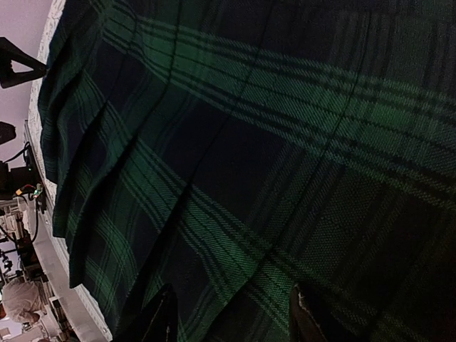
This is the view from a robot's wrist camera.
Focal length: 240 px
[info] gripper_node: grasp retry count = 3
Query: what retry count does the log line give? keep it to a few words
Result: 3 retries
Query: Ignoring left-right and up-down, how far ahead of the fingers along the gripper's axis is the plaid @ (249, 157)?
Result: 4.5cm
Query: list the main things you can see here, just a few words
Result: pleated fabric, black gripper fingers, background clutter
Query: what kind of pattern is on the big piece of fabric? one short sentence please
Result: it has a plaid pattern of crossing bands and thin lines.
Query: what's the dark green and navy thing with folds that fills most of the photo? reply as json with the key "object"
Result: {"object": "cloth"}
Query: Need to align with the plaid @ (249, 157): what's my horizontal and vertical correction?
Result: Right 0.9cm / up 4.3cm
